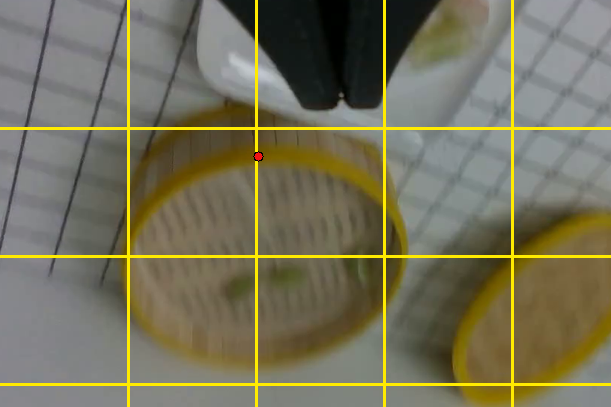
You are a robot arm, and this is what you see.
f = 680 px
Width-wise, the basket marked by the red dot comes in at 263 mm.
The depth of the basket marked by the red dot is 539 mm.
